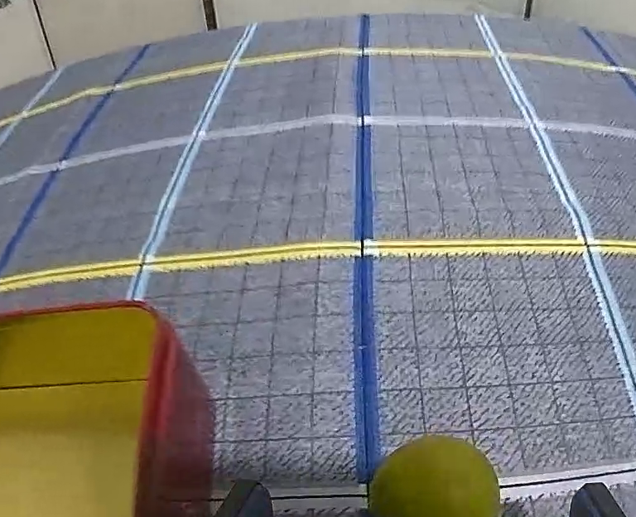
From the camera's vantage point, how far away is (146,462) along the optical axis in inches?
4.53

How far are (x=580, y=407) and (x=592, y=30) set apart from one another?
0.417 metres

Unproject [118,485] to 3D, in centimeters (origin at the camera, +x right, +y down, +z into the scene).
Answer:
(-7.5, 7.6, 16.0)

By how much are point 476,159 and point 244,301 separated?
0.145 meters

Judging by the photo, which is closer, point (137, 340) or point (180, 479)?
point (180, 479)

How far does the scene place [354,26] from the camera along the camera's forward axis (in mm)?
418

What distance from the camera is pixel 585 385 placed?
0.535 feet

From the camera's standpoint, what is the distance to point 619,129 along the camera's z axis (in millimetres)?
281

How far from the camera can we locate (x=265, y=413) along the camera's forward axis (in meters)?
0.174

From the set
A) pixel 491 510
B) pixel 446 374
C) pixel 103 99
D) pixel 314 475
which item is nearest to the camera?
pixel 491 510

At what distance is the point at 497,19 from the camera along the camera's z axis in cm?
42.3

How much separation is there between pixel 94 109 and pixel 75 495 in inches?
12.05

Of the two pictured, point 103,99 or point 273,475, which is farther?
point 103,99

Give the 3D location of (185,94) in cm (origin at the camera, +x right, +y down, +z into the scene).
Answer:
(-10.1, -12.2, 35.6)

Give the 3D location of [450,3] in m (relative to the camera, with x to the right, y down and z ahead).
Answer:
(0.183, -0.407, 0.709)

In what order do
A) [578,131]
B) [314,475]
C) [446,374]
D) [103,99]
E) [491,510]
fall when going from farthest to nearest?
[103,99] → [578,131] → [446,374] → [314,475] → [491,510]

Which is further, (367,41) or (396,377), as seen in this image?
(367,41)

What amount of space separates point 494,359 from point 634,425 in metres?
0.059

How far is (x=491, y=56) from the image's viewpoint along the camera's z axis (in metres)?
0.358

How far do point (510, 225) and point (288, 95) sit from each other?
17.9 cm

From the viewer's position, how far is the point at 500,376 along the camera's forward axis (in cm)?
17.1

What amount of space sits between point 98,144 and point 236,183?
0.132 metres

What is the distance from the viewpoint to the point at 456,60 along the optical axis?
1.162ft
